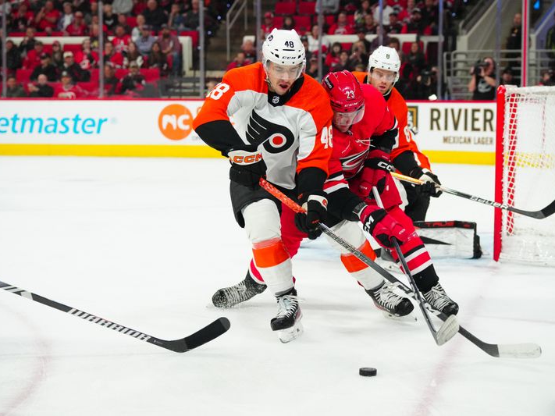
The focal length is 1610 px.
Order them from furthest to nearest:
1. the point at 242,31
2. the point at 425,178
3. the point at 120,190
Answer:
the point at 242,31 → the point at 120,190 → the point at 425,178

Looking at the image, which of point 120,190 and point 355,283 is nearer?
point 355,283

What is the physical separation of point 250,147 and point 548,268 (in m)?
2.89

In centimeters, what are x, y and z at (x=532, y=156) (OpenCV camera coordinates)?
(141, -28, 883)

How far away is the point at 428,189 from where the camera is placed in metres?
7.29

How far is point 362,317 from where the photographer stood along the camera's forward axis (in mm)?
6213

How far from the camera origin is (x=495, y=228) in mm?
8242

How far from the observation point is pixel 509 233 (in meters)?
8.53

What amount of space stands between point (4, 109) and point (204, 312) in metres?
14.0

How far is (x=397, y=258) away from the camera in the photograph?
6700 millimetres

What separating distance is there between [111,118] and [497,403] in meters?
15.5

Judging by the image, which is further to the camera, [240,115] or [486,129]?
[486,129]

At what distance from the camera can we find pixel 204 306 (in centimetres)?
652

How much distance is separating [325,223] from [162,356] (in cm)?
104

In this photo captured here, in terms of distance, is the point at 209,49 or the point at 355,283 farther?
the point at 209,49

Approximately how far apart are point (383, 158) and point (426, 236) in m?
2.08

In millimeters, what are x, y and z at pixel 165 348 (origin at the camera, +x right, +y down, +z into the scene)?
(-354, 446, 5104)

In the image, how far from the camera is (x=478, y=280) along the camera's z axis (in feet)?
24.5

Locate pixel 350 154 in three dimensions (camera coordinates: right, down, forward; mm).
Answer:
(289, -209, 6314)

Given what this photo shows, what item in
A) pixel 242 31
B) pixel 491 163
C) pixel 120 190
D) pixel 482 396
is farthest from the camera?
pixel 242 31

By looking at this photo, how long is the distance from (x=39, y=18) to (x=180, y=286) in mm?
14820

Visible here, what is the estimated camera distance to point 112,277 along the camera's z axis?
7.53 meters

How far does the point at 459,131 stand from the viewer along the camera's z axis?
17158 mm
